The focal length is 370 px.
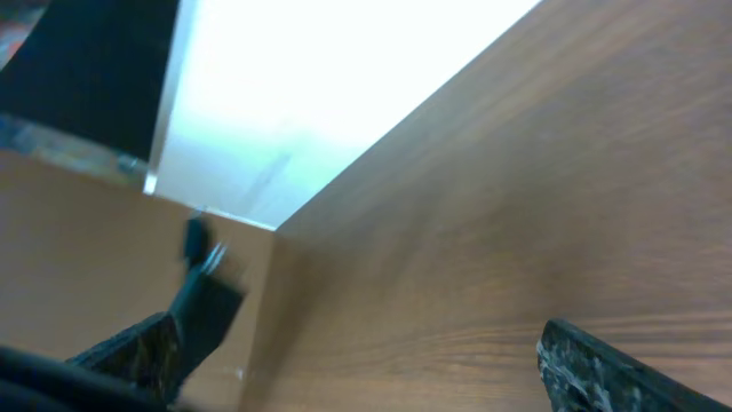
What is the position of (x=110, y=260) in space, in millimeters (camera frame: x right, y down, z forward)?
(-625, 139, 911)

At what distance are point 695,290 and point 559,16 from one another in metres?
0.32

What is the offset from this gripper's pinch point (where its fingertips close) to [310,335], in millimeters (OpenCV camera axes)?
(-102, 220, 623)

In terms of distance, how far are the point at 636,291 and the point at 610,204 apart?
0.241ft

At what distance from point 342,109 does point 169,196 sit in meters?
0.65

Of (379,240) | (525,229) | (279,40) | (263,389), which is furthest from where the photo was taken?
(263,389)

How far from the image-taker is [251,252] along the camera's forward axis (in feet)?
3.65

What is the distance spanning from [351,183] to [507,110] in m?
0.39

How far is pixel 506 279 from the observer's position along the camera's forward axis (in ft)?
1.22

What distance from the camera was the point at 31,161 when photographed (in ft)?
2.96

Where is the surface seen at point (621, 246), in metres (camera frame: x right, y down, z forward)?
(0.202, 0.033, 0.288)

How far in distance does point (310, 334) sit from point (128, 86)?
0.72 meters

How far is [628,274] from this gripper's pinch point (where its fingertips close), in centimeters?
27.2

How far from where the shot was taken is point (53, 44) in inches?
31.83

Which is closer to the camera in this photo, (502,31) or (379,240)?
(502,31)

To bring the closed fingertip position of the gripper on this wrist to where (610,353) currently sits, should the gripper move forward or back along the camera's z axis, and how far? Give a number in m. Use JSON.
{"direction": "back", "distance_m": 0.023}

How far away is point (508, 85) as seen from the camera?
45.9 centimetres

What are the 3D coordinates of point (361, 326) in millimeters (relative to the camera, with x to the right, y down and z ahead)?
(-2, 188, 571)

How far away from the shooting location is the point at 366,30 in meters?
0.52

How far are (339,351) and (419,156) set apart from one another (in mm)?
343

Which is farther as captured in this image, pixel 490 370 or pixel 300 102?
pixel 300 102

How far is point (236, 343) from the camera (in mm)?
996

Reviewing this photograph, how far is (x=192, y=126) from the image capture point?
0.75 meters

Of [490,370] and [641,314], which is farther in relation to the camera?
[490,370]

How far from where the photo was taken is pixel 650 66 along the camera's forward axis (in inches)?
12.32

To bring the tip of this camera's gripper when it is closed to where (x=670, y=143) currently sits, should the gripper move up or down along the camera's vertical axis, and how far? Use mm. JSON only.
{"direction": "up", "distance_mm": 81}

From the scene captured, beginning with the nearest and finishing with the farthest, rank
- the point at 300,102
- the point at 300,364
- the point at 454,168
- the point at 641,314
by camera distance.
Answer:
1. the point at 641,314
2. the point at 454,168
3. the point at 300,102
4. the point at 300,364
